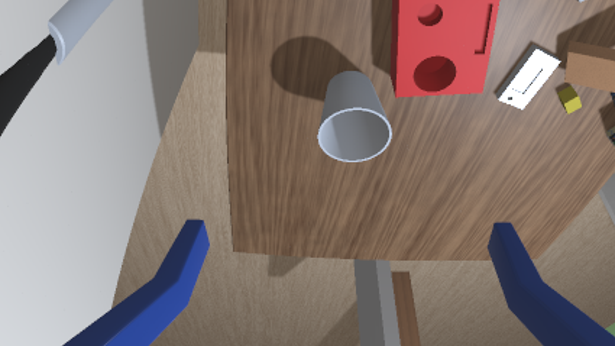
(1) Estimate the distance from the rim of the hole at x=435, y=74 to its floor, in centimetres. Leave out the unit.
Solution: 4.2
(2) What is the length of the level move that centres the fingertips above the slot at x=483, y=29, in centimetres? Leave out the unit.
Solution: 20.9
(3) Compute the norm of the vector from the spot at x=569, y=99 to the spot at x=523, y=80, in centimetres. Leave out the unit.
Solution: 8.9
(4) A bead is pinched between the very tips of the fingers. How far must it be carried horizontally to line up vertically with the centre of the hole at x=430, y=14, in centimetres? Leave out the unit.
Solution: 14.4
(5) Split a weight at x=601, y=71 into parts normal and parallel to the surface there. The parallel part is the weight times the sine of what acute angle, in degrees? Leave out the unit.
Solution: 33
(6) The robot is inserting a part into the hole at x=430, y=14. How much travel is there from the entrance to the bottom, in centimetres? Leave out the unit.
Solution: 1.2
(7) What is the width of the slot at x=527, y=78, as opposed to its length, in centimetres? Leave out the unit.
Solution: 2.6
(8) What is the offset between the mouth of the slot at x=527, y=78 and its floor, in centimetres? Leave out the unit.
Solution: 0.3
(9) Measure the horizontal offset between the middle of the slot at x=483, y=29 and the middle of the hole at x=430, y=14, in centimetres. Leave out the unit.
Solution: 6.9
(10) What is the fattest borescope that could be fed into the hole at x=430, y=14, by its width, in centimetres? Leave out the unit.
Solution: 2.9
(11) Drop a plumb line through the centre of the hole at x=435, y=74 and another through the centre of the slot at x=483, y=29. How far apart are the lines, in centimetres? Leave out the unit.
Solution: 8.3
